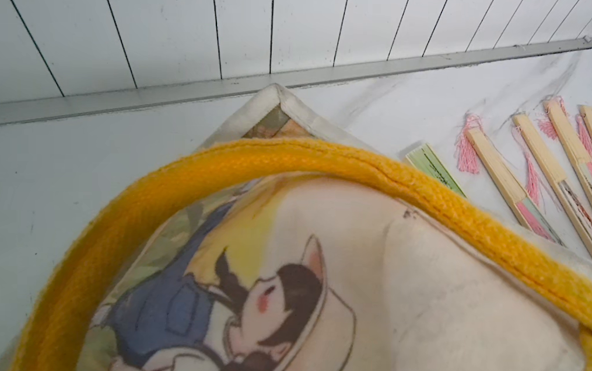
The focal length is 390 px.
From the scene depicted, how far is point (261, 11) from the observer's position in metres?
0.407

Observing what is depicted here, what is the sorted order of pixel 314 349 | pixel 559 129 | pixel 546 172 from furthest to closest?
pixel 559 129, pixel 546 172, pixel 314 349

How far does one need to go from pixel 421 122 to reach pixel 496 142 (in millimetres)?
102

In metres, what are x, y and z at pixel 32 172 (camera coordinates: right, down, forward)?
(-0.195, -0.008, 0.381)

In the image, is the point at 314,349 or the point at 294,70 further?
the point at 294,70

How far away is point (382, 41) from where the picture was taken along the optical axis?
0.482 metres

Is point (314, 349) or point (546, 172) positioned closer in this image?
point (314, 349)

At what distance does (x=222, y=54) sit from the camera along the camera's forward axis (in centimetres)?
43.5

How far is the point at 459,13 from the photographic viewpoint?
1.569 feet

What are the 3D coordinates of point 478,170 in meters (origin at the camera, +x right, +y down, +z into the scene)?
(0.214, -0.018, 0.428)

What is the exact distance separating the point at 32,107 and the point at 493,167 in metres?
0.441

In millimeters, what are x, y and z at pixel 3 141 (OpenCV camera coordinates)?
(-218, -31, 392)

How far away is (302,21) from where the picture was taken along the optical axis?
0.429 m

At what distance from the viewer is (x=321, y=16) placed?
1.406 ft

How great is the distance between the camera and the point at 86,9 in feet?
1.216

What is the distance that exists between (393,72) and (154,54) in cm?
25.8

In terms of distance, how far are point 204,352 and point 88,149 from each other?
0.978 feet

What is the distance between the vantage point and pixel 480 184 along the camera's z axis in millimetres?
418

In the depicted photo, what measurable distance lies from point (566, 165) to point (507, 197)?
0.412ft

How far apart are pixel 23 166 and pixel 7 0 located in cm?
11.2

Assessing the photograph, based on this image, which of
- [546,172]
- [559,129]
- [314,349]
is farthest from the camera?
[559,129]

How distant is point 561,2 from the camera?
52.0cm
